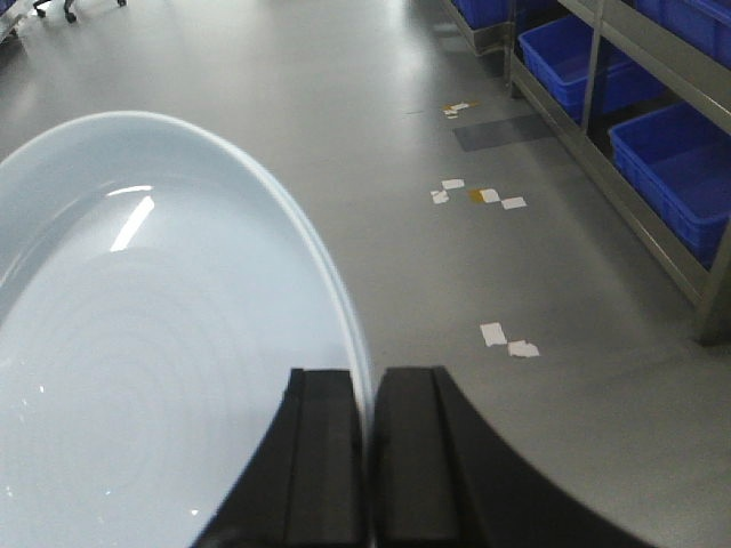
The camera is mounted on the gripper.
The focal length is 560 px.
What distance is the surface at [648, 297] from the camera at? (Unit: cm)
142.7cm.

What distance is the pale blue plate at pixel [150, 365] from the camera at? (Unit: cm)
16.0cm.

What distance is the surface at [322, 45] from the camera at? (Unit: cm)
311.6cm.

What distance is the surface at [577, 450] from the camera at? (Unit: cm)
114.3cm.

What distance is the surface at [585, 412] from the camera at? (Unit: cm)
120.7cm.

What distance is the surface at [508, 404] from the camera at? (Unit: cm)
124.1cm.

